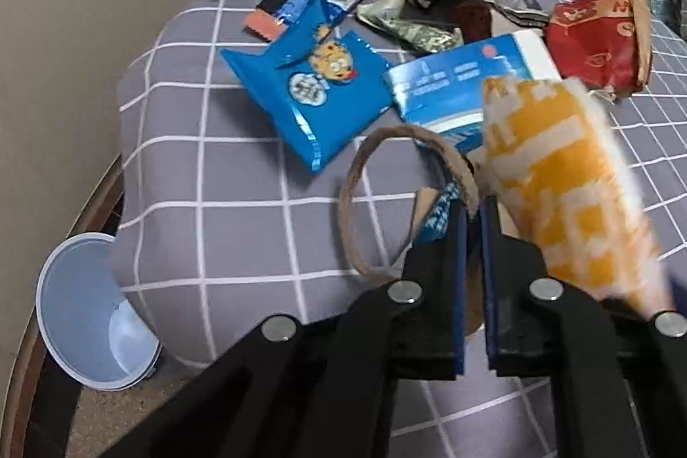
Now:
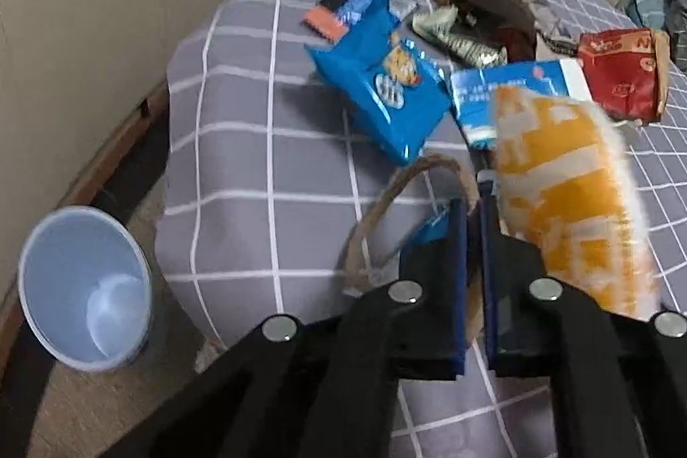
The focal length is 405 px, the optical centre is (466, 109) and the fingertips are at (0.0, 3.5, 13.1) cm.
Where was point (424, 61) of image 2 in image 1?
[369, 52]
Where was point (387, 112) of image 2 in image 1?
[298, 111]
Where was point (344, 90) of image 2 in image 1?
[251, 93]
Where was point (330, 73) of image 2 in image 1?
[242, 77]
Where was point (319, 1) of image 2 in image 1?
[258, 4]
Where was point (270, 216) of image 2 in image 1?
[199, 224]
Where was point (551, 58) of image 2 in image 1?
[507, 32]
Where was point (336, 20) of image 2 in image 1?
[276, 21]
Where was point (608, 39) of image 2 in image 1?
[583, 7]
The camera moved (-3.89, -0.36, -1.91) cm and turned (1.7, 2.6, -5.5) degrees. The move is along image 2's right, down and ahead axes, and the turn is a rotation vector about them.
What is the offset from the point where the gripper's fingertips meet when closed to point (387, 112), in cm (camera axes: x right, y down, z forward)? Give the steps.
Same point in image 1: (298, 111)
Lens distortion: small
Without the rotation = (298, 111) rotated by (-1.7, -2.6, 5.5) degrees = (276, 106)
Shift in x = 276 - 387 = -111 px
Pixels from centre = 276 - 466 = -190 px
Depth = (focal length * move right - pixels from centre * move ahead) / shift = (405 * (-3.89) - (-190) * (-1.91)) / (-111) = (-1575.45 - 362.9) / (-111) = -1938.35 / (-111) = 17.5 cm
Right of the camera = (x - centre x) * depth / focal length = (387 - 466) * 17.5 / 405 = -3.4 cm
Down from the camera = (y - centre y) * depth / focal length = (112 - 109) * 17.5 / 405 = 0.1 cm
From the fingertips = (right, down, depth) - fingertips = (-3.4, 0.1, 17.5) - (0.0, 3.5, 13.1) = (-3.4, -3.4, 4.4) cm
Between the fingers? no
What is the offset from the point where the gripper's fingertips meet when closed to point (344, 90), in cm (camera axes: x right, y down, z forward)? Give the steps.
Same point in image 1: (251, 93)
Lens distortion: too large to triangulate
Depth by eye: about 16.9 cm
Right of the camera: about -5.3 cm
Down from the camera: about -0.8 cm
From the fingertips = (right, down, depth) - fingertips = (-5.3, -0.8, 16.9) - (0.0, 3.5, 13.1) = (-5.3, -4.3, 3.8) cm
Between the fingers? no
